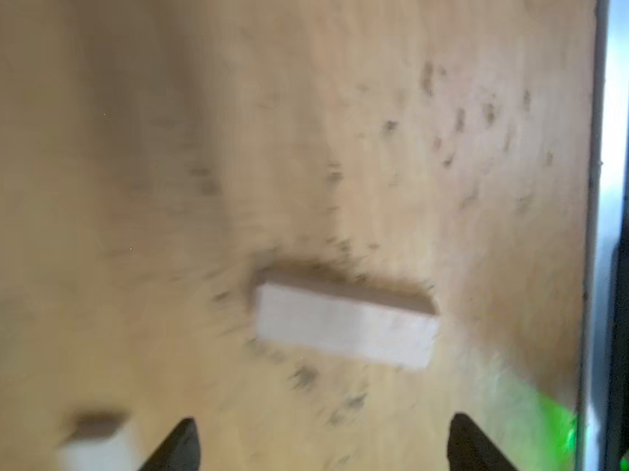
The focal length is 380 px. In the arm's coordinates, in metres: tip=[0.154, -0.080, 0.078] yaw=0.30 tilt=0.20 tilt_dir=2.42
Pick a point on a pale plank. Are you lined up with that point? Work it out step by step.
Pale plank: pixel (344, 324)
Going straight down, the gripper lands at: (332, 315)
Error right in the image ≈ 0.005 m
Error up in the image ≈ -0.004 m
Image right, in the arm's axes = (cos(yaw), sin(yaw)) = (cos(0.30), sin(0.30)) = (0.955, 0.296)
Image up, in the arm's axes = (-sin(yaw), cos(yaw)) = (-0.296, 0.955)
Move = error right * image right + error up * image up = 0.005 * (0.955, 0.296) + (-0.004) * (-0.296, 0.955) = (0.006, -0.002) m
Goal = tip + move = (0.154, -0.080) + (0.006, -0.002) = (0.160, -0.082) m
Length of the move = sqrt(0.006^2 + (-0.002)^2) = 0.006 m
Lined up (within 0.02 m)? 0.006 < 0.02, so yes
